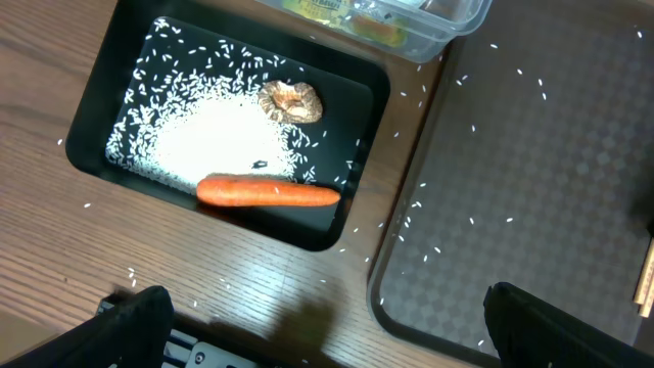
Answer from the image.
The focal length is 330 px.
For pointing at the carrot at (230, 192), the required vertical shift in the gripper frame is down.
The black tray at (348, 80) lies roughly 291 mm from the fingertips.
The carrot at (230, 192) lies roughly 244 mm from the fingertips.
